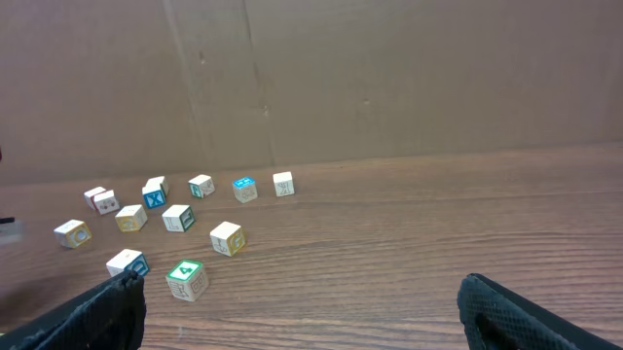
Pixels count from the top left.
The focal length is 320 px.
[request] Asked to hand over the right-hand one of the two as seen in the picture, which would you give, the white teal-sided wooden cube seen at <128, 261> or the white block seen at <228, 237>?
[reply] the white block
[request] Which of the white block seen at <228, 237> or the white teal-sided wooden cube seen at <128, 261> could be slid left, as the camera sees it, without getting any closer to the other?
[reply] the white teal-sided wooden cube
